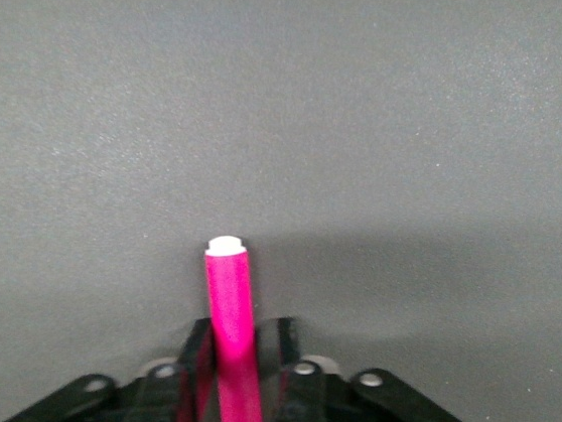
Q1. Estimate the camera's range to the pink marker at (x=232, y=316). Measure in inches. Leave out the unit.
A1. 5.6

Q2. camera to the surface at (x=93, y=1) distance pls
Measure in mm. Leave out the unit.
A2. 148

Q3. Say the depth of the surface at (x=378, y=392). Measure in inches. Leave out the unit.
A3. 4.2

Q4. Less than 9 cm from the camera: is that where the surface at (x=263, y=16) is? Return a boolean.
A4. False

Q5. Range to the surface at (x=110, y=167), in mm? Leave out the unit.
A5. 151

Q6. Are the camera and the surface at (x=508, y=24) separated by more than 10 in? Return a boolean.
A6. False

